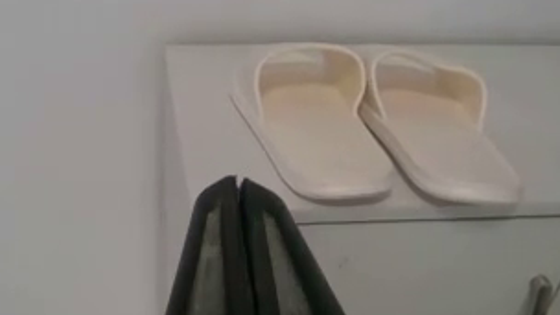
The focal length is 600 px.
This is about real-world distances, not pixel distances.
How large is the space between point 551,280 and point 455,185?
112mm

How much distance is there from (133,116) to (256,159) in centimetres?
21.2

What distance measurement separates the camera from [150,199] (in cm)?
54.0

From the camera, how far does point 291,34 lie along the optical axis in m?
0.51

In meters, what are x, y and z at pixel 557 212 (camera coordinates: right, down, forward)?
(0.143, 0.030, 0.337)

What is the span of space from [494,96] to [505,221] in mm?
146

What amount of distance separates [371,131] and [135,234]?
0.28 metres

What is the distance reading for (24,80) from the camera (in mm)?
465

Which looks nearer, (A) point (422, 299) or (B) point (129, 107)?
(A) point (422, 299)

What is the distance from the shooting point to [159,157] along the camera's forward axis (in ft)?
1.71

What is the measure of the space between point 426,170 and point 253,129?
9.7 cm

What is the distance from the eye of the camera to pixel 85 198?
52.5 cm

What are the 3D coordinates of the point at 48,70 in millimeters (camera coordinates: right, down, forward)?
(-185, -70, 467)

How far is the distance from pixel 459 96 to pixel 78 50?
0.28 metres

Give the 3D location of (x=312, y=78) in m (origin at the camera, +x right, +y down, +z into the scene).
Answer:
(0.018, -0.048, 0.384)

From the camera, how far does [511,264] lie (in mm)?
349

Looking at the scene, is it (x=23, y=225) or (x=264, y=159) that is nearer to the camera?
(x=264, y=159)

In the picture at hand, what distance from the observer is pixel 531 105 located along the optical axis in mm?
444

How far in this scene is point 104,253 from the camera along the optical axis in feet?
1.82

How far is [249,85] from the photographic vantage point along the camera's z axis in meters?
0.36

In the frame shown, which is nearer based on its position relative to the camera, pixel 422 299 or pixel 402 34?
pixel 422 299
